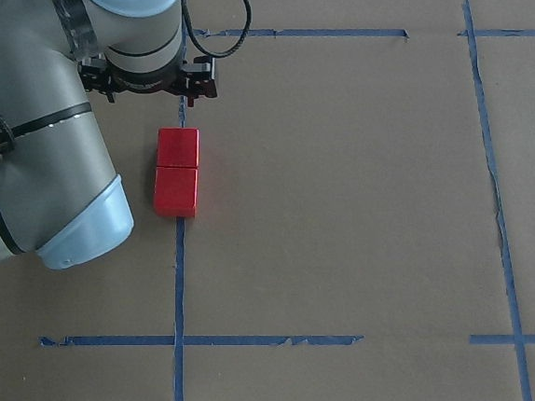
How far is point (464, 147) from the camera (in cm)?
84.5
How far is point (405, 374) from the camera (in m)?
0.743
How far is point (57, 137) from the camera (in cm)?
46.9
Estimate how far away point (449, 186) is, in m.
0.823
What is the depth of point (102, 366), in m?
0.744
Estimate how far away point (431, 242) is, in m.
0.797
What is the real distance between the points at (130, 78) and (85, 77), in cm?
9.5
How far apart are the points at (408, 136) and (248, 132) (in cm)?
21.0
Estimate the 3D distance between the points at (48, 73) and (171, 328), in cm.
41.1
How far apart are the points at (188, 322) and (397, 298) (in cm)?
25.0
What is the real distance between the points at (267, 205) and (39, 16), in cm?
44.3
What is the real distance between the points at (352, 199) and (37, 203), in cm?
47.0
